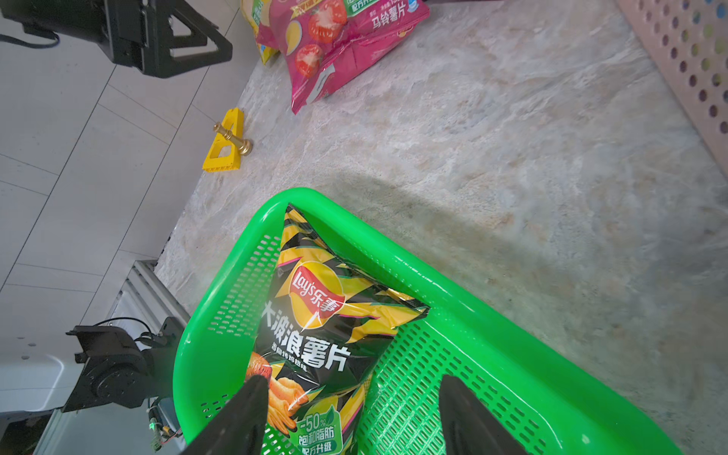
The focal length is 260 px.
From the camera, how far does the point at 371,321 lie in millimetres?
221

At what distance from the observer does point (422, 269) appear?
0.646ft

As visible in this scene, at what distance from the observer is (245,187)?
485 mm

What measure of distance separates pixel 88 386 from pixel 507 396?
17.81 inches

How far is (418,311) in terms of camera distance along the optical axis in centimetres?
21.8

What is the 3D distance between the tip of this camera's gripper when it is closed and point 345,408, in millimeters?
185

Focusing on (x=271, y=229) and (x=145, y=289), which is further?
(x=145, y=289)

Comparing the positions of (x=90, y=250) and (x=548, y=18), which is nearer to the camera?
(x=548, y=18)

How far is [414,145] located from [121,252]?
0.65m

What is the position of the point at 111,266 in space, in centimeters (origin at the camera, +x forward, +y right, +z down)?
(55.9, -53.2, 5.2)

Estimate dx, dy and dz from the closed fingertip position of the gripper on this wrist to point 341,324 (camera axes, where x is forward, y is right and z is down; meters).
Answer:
(0.126, -0.011, 0.017)

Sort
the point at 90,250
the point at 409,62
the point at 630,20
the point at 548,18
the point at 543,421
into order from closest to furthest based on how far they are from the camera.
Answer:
1. the point at 543,421
2. the point at 630,20
3. the point at 548,18
4. the point at 409,62
5. the point at 90,250

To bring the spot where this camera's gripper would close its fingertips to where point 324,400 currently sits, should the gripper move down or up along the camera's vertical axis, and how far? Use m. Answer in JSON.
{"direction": "down", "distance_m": 0.089}

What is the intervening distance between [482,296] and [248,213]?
0.39m

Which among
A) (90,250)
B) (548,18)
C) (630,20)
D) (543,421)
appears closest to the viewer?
(543,421)

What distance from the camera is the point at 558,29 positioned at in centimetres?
28.8

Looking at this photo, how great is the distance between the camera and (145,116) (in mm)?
510

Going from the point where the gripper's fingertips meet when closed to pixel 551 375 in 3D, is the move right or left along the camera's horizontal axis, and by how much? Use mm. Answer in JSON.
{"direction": "right", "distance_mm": 116}

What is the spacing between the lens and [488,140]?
0.29 metres

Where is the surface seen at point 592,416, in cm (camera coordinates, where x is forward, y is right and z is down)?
(13.8, 13.1, 8.9)

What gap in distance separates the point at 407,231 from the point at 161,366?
38.5 cm

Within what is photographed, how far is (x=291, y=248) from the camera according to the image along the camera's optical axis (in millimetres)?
252

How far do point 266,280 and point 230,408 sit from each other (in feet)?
0.88

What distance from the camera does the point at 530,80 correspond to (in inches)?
11.32

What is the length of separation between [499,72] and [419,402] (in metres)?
0.36

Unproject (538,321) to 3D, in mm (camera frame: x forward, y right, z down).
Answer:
(231, 169, 68)

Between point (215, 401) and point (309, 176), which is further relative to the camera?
point (309, 176)
